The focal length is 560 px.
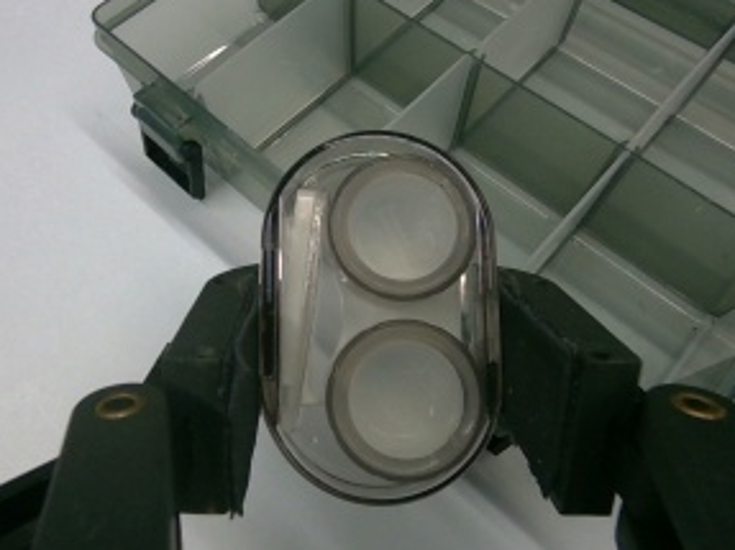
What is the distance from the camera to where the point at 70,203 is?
18.2 centimetres

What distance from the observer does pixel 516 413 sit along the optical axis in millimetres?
85

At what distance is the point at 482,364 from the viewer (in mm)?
84

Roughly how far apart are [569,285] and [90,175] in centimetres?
16.2

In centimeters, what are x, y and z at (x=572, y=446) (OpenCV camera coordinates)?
(2.6, 2.2, 7.3)

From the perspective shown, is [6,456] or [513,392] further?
[6,456]

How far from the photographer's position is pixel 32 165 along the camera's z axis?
18.8 cm

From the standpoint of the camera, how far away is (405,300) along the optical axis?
0.08 metres

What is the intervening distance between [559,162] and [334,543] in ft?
0.40

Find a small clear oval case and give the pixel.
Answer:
(377, 313)

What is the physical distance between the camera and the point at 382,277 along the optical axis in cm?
8.1

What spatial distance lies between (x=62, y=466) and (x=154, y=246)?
0.13 meters

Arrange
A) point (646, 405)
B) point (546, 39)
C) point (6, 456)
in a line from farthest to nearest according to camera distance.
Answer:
point (546, 39)
point (6, 456)
point (646, 405)

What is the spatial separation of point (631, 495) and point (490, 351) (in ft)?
0.09

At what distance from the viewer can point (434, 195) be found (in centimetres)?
8.3

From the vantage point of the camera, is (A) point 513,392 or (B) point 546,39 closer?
(A) point 513,392

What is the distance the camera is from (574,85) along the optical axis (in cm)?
20.6

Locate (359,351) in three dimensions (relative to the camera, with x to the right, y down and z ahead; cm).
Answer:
(-0.1, 1.1, 7.9)
